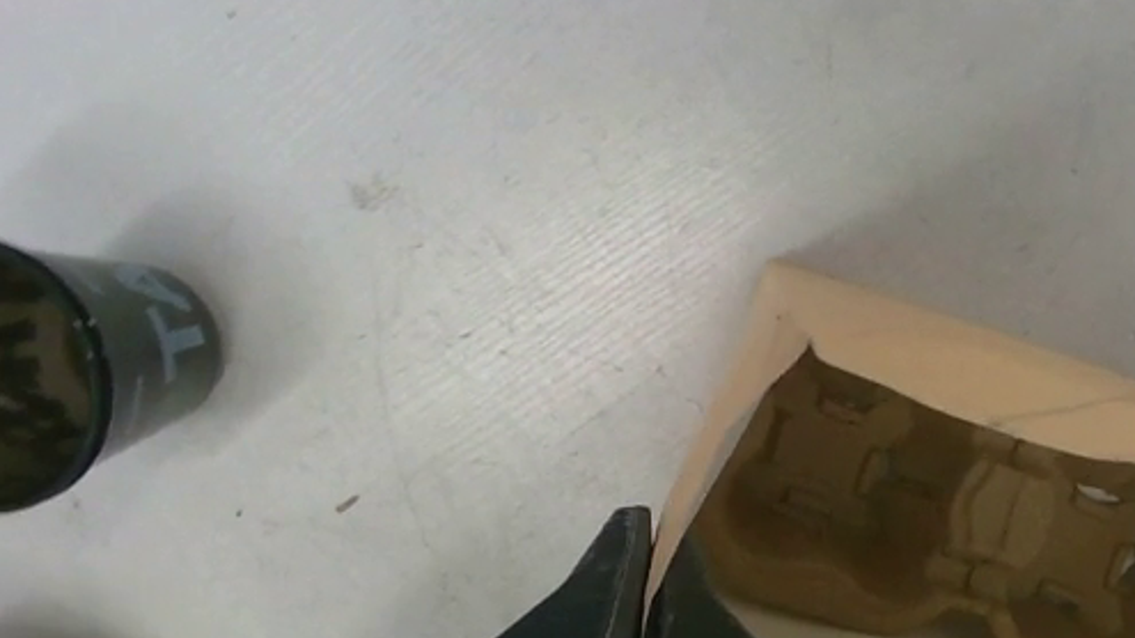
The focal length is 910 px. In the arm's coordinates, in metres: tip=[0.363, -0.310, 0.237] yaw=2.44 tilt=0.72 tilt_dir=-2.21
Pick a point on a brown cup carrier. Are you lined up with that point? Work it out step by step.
Brown cup carrier: at (874, 512)
Going straight down, the gripper lands at: (707, 384)
Offset right in the image ≈ 0.064 m
Offset up in the image ≈ -0.043 m
Image right, in the arm's axes = (cos(yaw), sin(yaw)) = (cos(2.44), sin(2.44)) = (-0.764, 0.645)
Image up, in the arm's axes = (-sin(yaw), cos(yaw)) = (-0.645, -0.764)
Move = offset right × image right + offset up × image up = 0.064 × (-0.764, 0.645) + (-0.043) × (-0.645, -0.764) = (-0.021, 0.074) m
Goal = tip + move = (0.363, -0.310) + (-0.021, 0.074) = (0.342, -0.236) m
Distance to move = √((-0.021)² + 0.074²) = 0.077 m
Lined up (within 0.02 m)? 0.077 ≥ 0.02, so no
